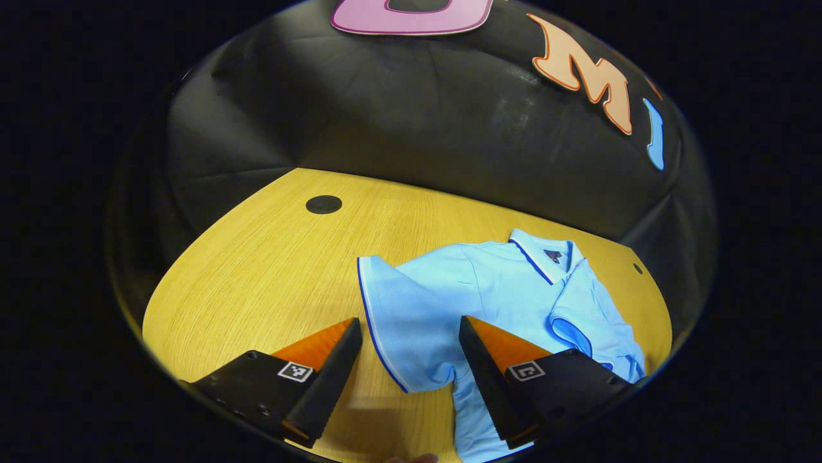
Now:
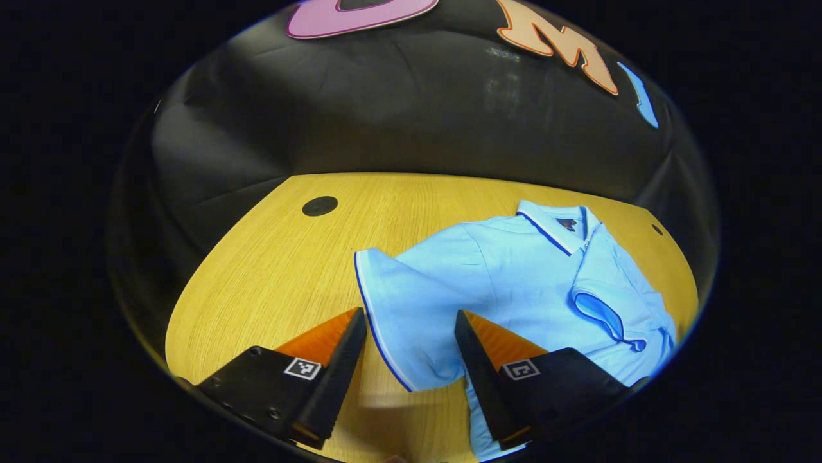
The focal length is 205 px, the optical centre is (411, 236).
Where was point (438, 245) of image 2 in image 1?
[435, 260]
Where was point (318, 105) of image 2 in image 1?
[340, 102]
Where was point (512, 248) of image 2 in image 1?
[501, 271]
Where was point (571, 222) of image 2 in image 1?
[557, 255]
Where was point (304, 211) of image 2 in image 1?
[308, 206]
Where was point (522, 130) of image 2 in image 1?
[528, 160]
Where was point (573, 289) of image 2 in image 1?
[551, 314]
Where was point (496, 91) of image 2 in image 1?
[513, 120]
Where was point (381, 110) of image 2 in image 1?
[401, 120]
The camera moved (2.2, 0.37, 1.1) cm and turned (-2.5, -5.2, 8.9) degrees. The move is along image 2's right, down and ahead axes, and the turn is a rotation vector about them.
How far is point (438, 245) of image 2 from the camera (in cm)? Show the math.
Match in image 1: (435, 260)
Lens distortion: small
Without the rotation = (435, 260) rotated by (2.5, 5.2, -8.9) degrees = (457, 246)
Disparity in x = 457 - 438 = 19 px
Pixels from centre = 457 - 411 = 46 px
Depth = (focal length * move right - pixels from centre * move ahead) / disparity = (205 * 2.2 - 46 * 1.1) / 19 = (451 - 50.6) / 19 = 400.4 / 19 = 21.1 cm
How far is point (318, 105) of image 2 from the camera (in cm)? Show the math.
Match in image 1: (340, 102)
Lens distortion: too large to triangulate
Depth by eye: about 24.9 cm
